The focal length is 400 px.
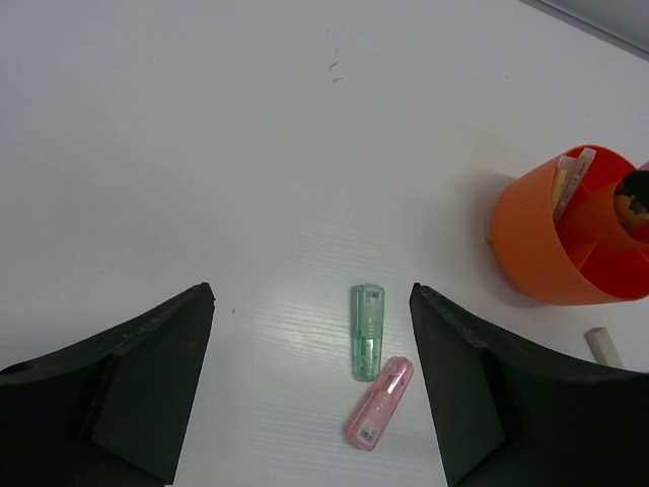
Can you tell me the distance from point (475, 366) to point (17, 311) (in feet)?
1.054

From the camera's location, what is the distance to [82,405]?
0.071m

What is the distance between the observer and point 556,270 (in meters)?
0.349

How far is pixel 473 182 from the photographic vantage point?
0.435 meters

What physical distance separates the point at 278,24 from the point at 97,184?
242 millimetres

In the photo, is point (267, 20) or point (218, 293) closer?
point (218, 293)

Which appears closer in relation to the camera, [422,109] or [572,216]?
[572,216]

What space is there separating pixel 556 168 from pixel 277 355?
0.297m

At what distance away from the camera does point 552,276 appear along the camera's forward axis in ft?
1.166

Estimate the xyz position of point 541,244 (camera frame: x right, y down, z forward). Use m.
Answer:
(0.190, 0.000, 0.352)

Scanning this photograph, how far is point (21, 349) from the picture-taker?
0.277 metres

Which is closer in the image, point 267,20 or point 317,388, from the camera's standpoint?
point 317,388

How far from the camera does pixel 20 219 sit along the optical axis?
296 millimetres

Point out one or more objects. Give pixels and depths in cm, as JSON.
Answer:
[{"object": "green eraser", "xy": [367, 332], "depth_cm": 34.8}]

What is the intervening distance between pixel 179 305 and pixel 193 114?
285mm

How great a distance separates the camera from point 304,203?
1.212ft

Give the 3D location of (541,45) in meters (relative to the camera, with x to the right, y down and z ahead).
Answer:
(0.284, -0.265, 0.525)

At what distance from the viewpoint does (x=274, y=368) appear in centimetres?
32.5
